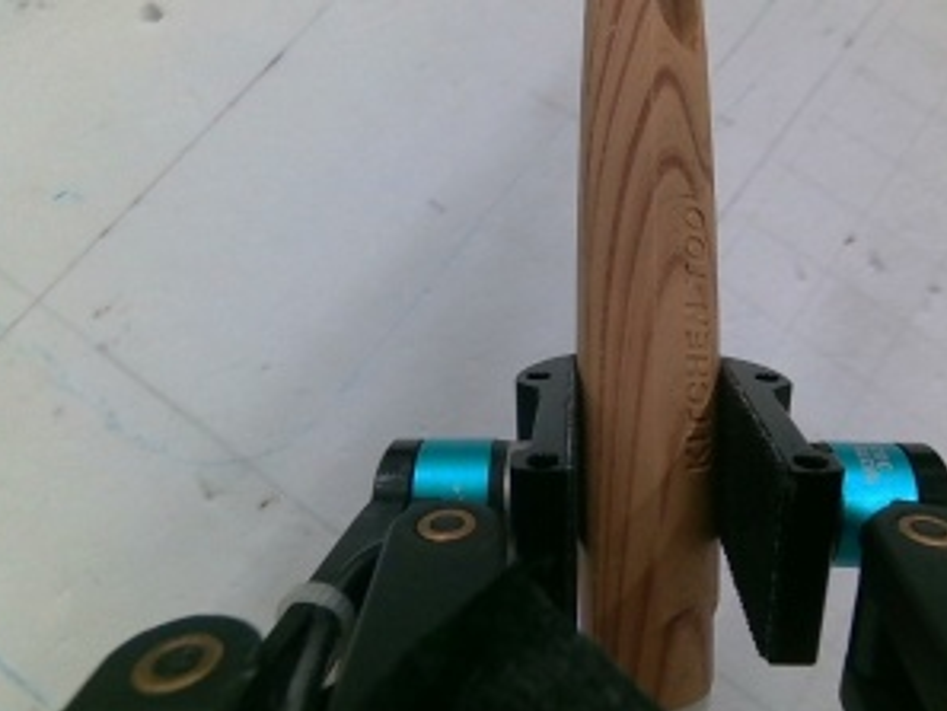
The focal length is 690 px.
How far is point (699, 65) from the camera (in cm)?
9.3
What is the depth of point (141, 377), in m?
0.17
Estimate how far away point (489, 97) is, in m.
0.19
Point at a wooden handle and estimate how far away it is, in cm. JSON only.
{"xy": [648, 208], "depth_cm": 8.6}
